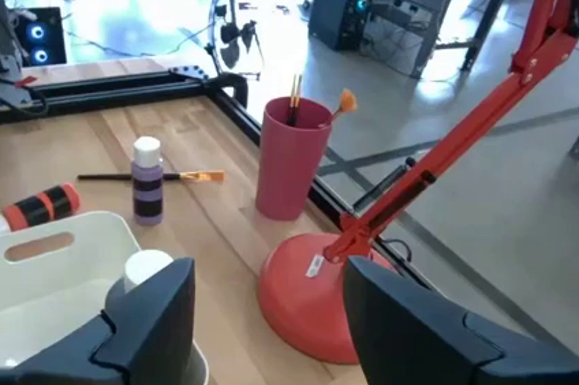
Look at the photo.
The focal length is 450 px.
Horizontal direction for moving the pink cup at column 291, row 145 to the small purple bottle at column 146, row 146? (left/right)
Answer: Left
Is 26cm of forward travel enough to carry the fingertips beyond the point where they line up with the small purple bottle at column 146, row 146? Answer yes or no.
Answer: No
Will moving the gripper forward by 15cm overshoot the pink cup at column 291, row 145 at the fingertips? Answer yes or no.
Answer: No
